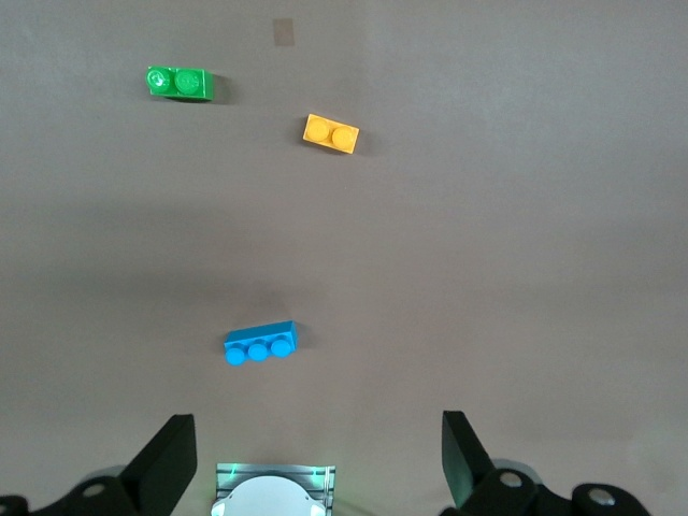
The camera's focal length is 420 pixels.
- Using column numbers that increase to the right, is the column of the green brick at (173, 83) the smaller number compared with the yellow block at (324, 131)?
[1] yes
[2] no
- [1]
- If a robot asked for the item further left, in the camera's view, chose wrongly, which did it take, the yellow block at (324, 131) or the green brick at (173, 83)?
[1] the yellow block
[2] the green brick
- [1]
